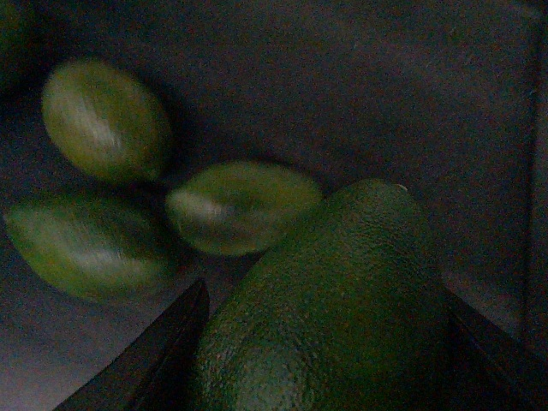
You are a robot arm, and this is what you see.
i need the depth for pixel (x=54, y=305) 19.6 centimetres
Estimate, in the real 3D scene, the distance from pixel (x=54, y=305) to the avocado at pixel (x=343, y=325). 19.7 centimetres
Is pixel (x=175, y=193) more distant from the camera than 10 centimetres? yes
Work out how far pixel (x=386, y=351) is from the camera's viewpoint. 6.3 centimetres
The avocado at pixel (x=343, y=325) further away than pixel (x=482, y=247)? no
